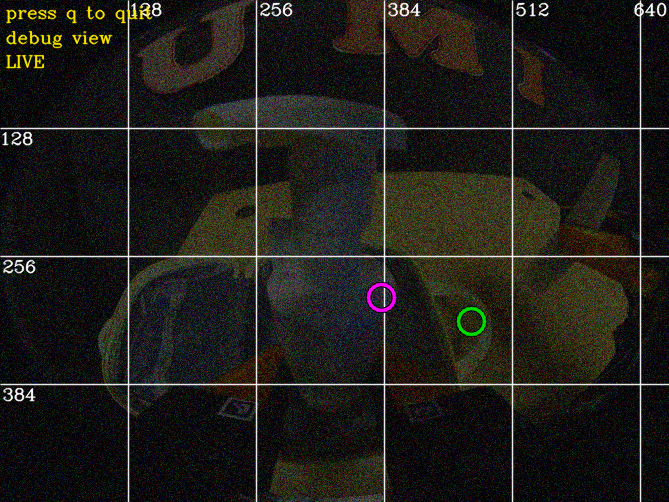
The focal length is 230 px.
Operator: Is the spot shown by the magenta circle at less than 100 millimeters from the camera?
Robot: Yes
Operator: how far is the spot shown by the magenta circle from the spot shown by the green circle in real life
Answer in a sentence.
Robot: The segment joining the spot shown by the green circle and the spot shown by the magenta circle has a length of 269 millimeters.
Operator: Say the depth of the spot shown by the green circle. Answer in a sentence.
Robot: Relative to the camera, the spot shown by the green circle sits at a depth of 260 millimeters.
